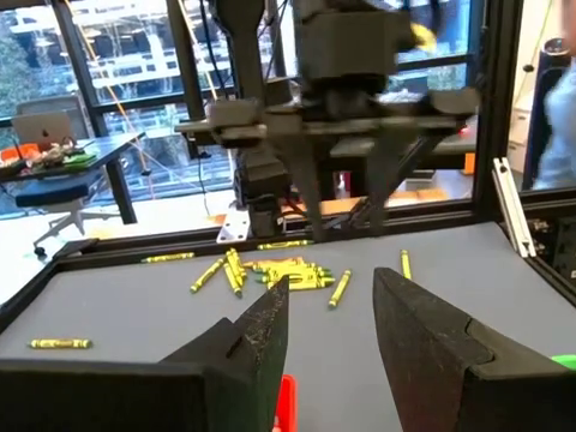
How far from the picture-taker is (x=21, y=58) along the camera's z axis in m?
3.05

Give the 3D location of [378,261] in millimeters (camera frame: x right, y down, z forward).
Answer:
(133, 66, 570)

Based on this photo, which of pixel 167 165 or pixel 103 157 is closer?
pixel 103 157

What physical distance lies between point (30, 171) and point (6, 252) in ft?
4.96

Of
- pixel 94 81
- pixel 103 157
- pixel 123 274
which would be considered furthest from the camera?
pixel 94 81

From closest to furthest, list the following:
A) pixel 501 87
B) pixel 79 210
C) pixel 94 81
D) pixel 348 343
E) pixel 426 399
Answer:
1. pixel 426 399
2. pixel 348 343
3. pixel 501 87
4. pixel 79 210
5. pixel 94 81

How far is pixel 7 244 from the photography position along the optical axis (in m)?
3.04

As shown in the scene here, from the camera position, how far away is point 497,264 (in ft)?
1.73

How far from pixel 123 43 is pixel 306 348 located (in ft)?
11.01

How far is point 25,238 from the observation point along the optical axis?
3065 millimetres

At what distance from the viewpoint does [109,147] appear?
6.987ft

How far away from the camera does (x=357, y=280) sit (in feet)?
1.75

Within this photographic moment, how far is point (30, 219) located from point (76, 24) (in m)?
1.65

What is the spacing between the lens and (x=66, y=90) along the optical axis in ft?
10.50

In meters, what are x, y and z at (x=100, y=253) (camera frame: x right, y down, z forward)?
(-0.326, 0.066, 0.670)

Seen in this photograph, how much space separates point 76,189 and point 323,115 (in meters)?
2.89

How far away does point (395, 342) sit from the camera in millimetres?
84

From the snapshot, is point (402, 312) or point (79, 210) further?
point (79, 210)

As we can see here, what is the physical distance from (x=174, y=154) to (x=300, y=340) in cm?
294.5

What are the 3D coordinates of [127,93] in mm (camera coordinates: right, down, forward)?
(-1336, -1025, 3230)

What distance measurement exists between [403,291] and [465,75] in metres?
3.78

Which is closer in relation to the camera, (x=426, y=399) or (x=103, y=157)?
(x=426, y=399)

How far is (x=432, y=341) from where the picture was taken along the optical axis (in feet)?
0.22
